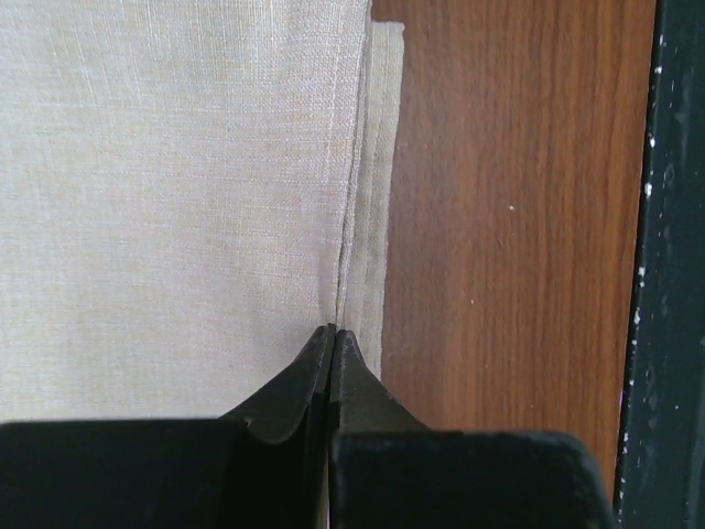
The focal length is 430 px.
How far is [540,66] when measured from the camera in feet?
0.65

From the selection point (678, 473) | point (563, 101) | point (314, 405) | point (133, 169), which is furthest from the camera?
point (678, 473)

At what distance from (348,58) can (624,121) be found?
0.459ft

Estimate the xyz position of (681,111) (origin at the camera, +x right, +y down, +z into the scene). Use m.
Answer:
(0.160, -0.078, 0.211)

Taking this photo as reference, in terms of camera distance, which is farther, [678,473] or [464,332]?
[678,473]

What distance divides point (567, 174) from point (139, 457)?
0.22 metres

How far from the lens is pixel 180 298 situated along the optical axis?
174 millimetres

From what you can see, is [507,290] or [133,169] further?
[507,290]

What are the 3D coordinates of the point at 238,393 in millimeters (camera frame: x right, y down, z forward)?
(-51, 53, 180)

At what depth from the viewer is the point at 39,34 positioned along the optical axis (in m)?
0.16

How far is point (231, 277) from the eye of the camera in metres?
0.17

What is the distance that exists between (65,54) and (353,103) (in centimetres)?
10.9

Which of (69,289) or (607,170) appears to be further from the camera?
(607,170)

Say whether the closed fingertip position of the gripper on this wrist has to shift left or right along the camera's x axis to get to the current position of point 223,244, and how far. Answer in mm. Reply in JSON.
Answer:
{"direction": "left", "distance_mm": 46}

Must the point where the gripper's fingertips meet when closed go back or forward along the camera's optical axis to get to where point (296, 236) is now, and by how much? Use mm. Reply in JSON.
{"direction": "forward", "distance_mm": 27}

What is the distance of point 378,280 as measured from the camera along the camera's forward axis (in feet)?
0.65

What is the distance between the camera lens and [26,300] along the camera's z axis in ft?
0.55

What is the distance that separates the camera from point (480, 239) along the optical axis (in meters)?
0.21

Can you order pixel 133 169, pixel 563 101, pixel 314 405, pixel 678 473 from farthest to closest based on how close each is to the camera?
pixel 678 473, pixel 563 101, pixel 133 169, pixel 314 405

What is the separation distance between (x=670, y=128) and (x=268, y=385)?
0.761 feet

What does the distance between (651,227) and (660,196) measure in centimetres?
1.6

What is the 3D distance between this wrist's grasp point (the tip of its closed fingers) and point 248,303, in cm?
4.7

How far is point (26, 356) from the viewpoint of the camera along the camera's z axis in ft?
0.56

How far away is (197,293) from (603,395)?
0.21m

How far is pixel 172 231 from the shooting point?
171 millimetres

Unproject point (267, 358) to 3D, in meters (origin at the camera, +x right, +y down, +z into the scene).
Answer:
(-0.039, 0.038, 0.179)

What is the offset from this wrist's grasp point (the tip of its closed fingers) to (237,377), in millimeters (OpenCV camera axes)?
(-43, 21, 31)
